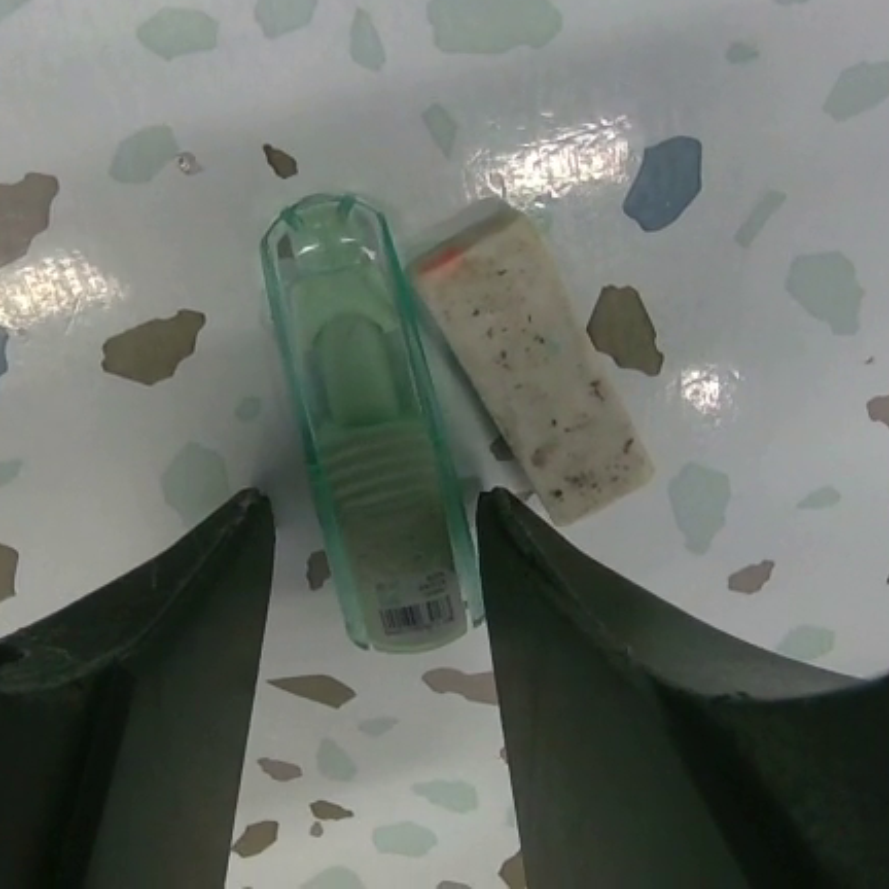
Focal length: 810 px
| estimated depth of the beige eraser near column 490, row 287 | 12.5 cm |
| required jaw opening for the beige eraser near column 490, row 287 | 2.0 cm |
